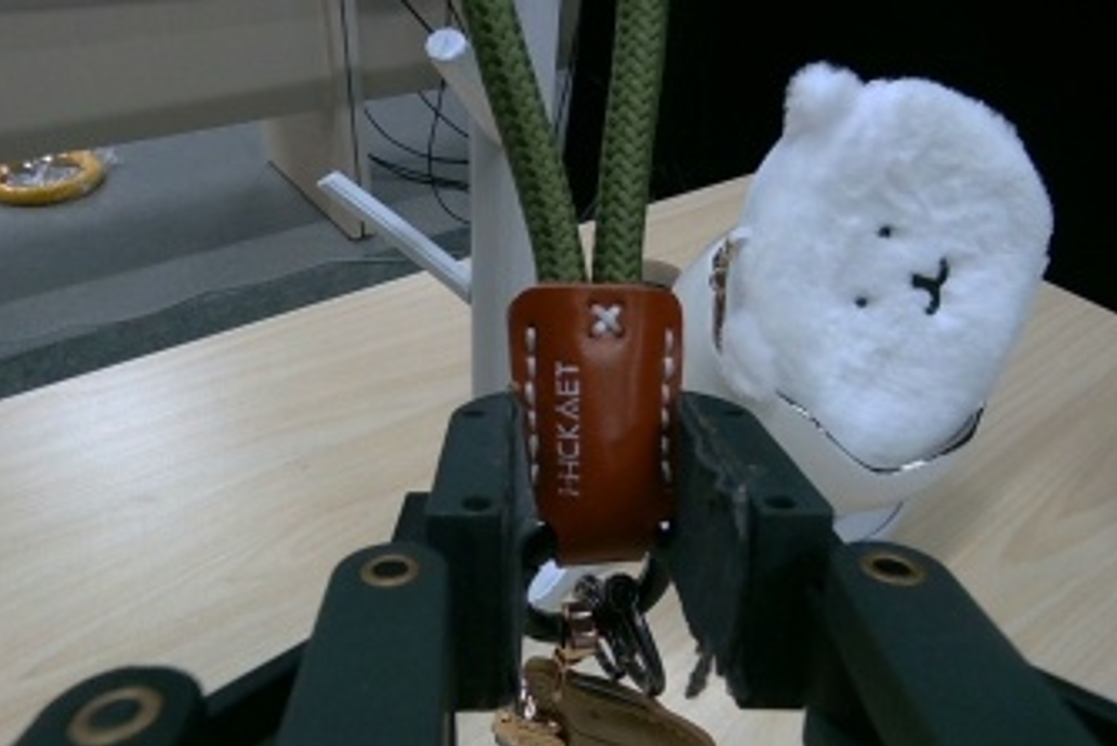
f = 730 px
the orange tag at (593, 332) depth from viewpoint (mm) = 89
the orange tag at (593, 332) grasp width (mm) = 19
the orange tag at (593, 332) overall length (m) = 0.035
